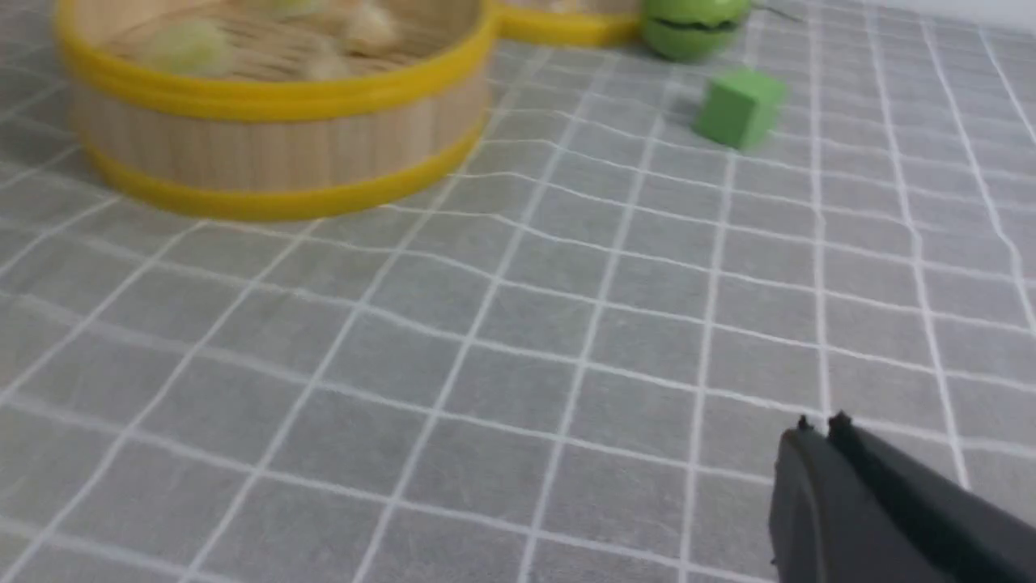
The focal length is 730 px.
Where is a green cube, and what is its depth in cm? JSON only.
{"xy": [737, 108], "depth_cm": 42.8}
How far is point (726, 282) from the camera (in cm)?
34.4
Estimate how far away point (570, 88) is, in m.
0.486
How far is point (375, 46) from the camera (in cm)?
44.1
